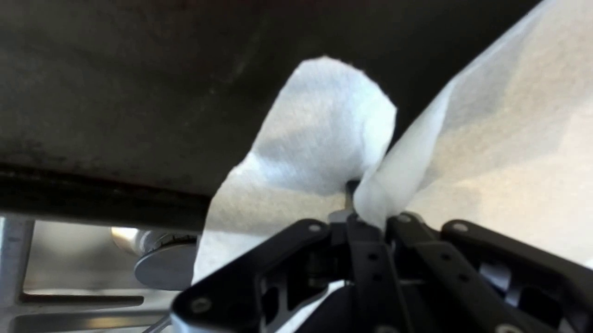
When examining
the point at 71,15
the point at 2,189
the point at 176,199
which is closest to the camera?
the point at 71,15

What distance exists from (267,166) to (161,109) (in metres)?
0.050

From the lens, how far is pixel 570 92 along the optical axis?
0.151 m

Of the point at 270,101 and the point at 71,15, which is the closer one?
the point at 71,15

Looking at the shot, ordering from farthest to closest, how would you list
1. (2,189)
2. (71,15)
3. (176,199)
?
(176,199)
(2,189)
(71,15)

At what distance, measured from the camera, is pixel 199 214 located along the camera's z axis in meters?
0.159

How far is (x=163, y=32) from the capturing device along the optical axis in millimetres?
99

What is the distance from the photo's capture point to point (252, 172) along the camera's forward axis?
15.1 cm

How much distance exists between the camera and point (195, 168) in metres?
0.141

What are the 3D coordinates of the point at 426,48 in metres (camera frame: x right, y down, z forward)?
(0.050, -0.047, 0.134)

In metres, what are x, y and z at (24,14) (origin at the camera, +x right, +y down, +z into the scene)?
(-0.069, -0.039, 0.086)

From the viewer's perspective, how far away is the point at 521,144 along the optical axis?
0.160 metres

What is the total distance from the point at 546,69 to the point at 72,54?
0.179m

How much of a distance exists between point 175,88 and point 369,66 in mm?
72

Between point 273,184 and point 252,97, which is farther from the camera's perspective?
point 273,184

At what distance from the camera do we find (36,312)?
0.218m

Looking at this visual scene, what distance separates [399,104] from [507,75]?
0.048 m

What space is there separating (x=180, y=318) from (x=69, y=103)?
7.5cm

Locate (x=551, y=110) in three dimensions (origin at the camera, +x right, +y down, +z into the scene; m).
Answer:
(0.115, -0.026, 0.155)

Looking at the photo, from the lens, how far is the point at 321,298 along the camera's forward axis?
0.396ft

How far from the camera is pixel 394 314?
0.073 m

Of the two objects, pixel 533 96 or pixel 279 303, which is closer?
pixel 279 303

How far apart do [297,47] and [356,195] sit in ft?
0.225
